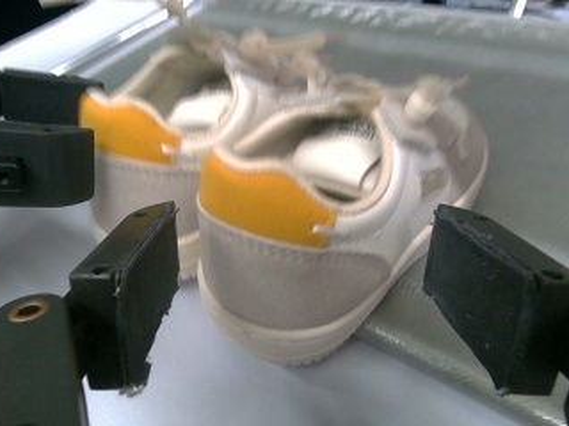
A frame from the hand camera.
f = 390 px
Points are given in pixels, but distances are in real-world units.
**How far does the spot at pixel x=329, y=359 sit from the spot at pixel x=20, y=320? Tell me briefly.**
Estimated: 107 mm.

**How much is the distance from the spot at pixel x=464, y=75 to the spot at pixel x=171, y=75? Tell me briefly.**
Roughly 193 mm in a straight line.

**How far away does the spot at pixel x=452, y=45 sit from the point where this was shot? Tell me briefly.**
Somewhere near 279 mm.

**Which is more close to camera, the spot at pixel x=464, y=75 or the spot at pixel x=329, y=359? Tell me briefly.**
The spot at pixel x=329, y=359 is closest.

**How much more distant from the viewpoint is the spot at pixel x=342, y=125 than the spot at pixel x=502, y=288? Tell me briefly.**
Around 28 mm, I think.

